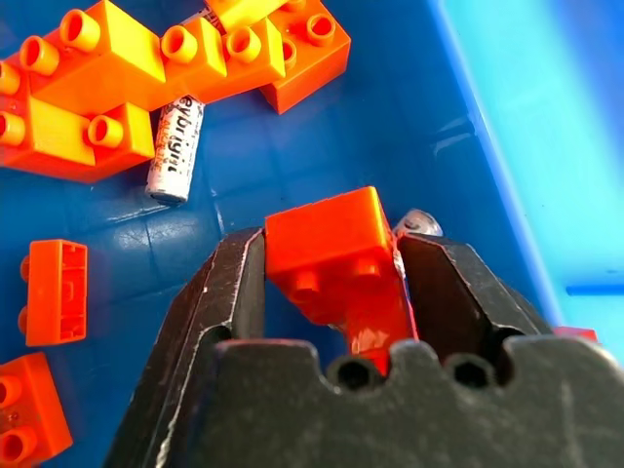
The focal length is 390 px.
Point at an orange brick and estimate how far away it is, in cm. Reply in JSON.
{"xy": [336, 257], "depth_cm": 9.2}
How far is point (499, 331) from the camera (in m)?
0.064
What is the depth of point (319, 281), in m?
0.098
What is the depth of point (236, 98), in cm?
14.1
